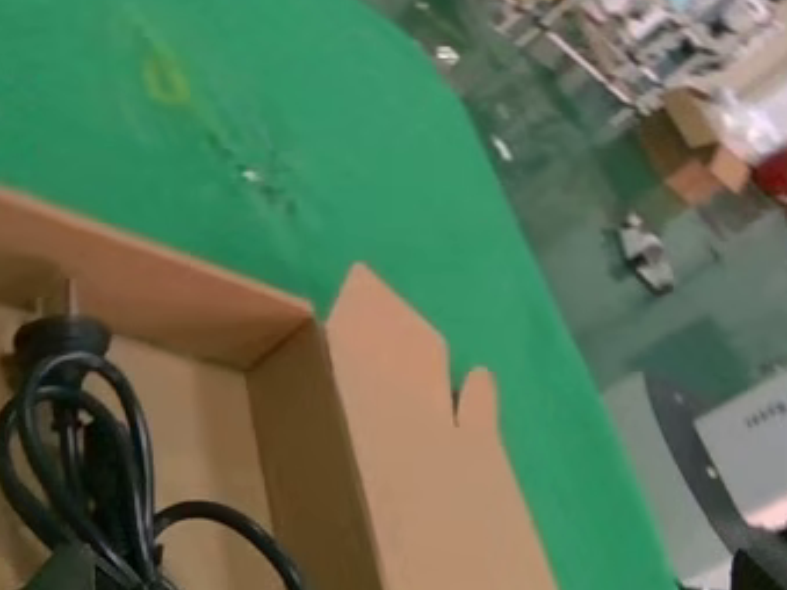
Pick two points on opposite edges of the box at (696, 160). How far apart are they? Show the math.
Physical size ≈ 59.5 cm
Edge pixels: (662, 107), (716, 191)
Size in the image = √((716 - 662)² + (191 - 107)²) = 100 px
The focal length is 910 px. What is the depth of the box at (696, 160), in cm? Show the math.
Depth = focal length × physical size / size in the image = 910 × 59.5 / 100 = 541.5 cm
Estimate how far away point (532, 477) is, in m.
0.606
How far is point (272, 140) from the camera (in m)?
0.628
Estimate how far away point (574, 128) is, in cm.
465.3
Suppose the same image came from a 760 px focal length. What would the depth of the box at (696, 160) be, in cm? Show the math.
Depth = focal length × physical size / size in the image = 760 × 59.5 / 100 = 452.2 cm
